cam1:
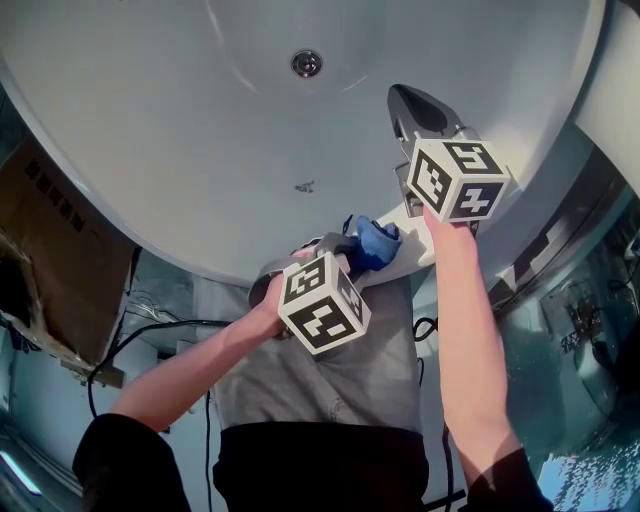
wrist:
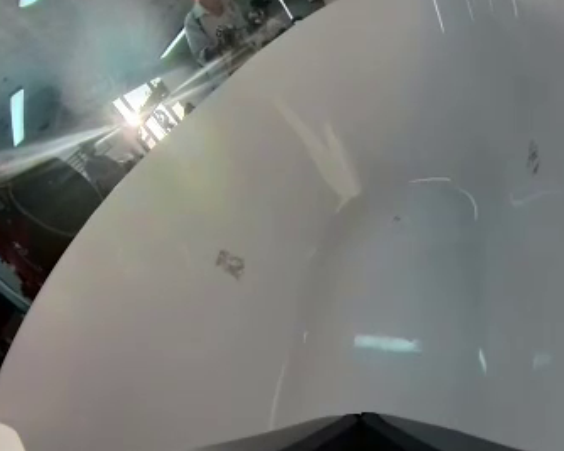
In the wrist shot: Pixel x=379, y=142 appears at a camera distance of six hundred fifty-five millimetres.
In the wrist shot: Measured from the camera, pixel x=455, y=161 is five hundred twenty-three millimetres away.
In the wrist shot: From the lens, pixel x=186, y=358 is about three hundred eighty-eight millimetres away.
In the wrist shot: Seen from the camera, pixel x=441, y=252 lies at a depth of four hundred fourteen millimetres.
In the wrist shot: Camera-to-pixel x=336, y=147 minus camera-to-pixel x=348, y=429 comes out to six hundred thirty-five millimetres.
